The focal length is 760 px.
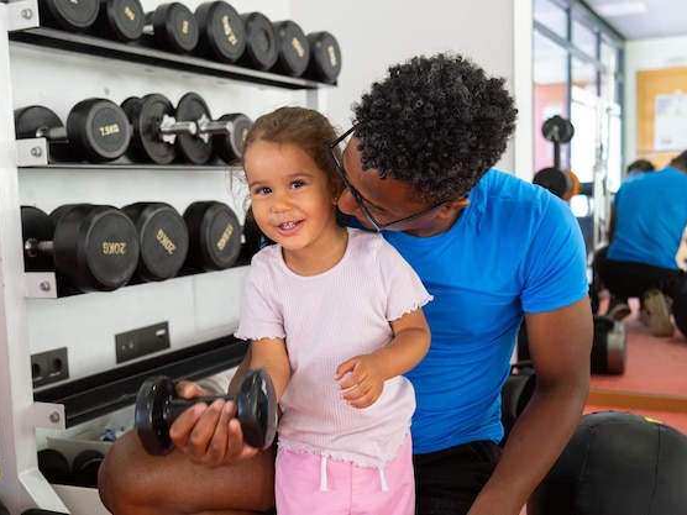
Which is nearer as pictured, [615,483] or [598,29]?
[615,483]

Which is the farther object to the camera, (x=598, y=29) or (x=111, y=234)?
(x=598, y=29)

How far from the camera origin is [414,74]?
107 centimetres

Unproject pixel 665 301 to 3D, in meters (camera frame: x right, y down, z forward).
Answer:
(1.36, 0.19, 3.23)

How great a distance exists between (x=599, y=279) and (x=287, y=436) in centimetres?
256

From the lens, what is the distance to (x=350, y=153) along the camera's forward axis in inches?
44.2

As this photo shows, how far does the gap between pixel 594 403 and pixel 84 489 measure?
2.10 metres

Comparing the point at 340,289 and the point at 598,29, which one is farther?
the point at 598,29

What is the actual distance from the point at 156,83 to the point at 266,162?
1.88 meters

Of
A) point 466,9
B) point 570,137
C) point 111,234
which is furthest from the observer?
point 466,9

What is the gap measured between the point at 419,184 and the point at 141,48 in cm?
156

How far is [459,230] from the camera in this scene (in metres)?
1.23

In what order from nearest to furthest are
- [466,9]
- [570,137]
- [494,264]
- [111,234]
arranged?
[494,264] < [111,234] < [570,137] < [466,9]

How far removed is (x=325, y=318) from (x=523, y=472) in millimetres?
386

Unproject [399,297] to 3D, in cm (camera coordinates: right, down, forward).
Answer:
(9, 6, 116)

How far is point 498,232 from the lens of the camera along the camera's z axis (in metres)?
1.22

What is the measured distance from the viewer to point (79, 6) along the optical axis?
204 centimetres

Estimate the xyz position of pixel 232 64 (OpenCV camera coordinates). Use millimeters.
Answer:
(-385, -672, 2664)

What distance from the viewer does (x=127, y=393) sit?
225 centimetres

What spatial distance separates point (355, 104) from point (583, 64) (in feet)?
6.23

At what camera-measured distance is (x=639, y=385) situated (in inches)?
126

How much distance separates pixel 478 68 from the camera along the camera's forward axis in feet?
3.56

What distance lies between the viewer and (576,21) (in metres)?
2.90
